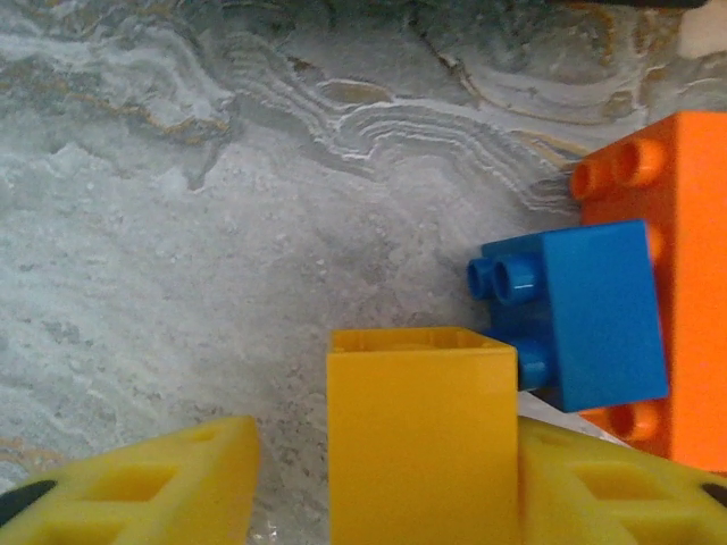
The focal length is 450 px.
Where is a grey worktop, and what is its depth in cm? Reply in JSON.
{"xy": [172, 227], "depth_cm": 10.0}
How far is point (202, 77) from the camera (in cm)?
10.1
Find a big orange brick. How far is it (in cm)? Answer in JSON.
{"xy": [682, 285], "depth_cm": 7.7}
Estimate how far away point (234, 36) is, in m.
0.101
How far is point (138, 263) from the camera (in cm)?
9.9
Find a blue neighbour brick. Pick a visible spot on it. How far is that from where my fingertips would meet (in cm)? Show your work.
Where the fingertips would meet: pixel (375, 440), depth ≈ 9.3 cm
Blue neighbour brick: pixel (579, 319), depth ≈ 7.5 cm
Forward = object depth - fingertip depth = 7.5 - 9.3 = -1.8 cm
Right of the fingertips ≈ 3.4 cm
Down from the fingertips ≈ -2.7 cm
Total distance = √(forward² + right² + down²) = √((-1.8)² + 3.4² + (-2.7)²) = 4.7 cm
